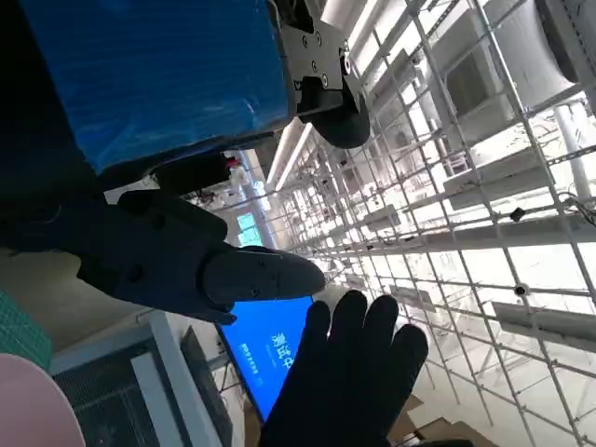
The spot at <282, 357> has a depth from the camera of 1282 millimeters.
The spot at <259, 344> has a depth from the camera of 1260 millimeters.
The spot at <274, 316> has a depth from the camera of 1282 millimeters.
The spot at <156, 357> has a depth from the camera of 1044 millimeters.
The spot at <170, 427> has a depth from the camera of 1004 millimeters.
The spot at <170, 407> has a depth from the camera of 1020 millimeters.
